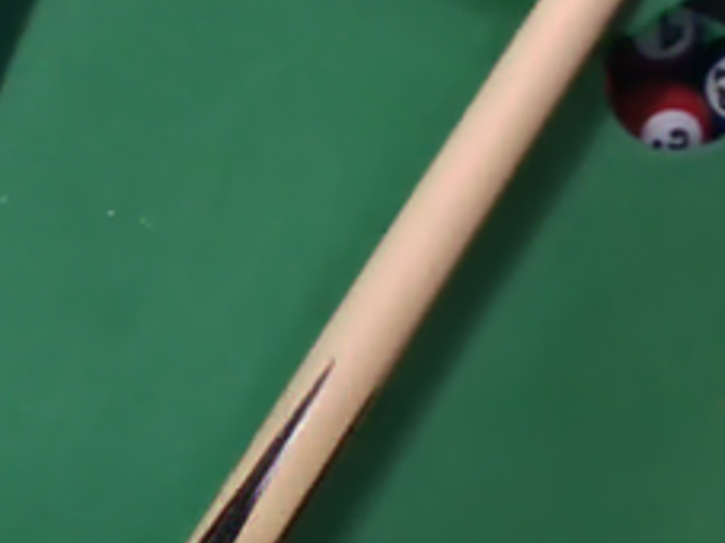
Let me know the depth of the cue stick at pixel (509, 129). I need it in mm. Around 293 millimetres.
Let me know the depth of the point at (260, 33). I need it in mm. Around 308 millimetres.
Let me know the depth of the point at (394, 432). I need it in mm. Around 330 millimetres.
Let me know the depth of the point at (142, 515). I need it in mm. Around 323 millimetres.
Let me know the depth of the point at (30, 522). I need it in mm. Around 319 millimetres.
Let me know the depth of the point at (221, 30). I need it in mm. Around 307 millimetres.
How far away from the viewer does the point at (566, 266) sit? I need it in mm. Approximately 329 millimetres.
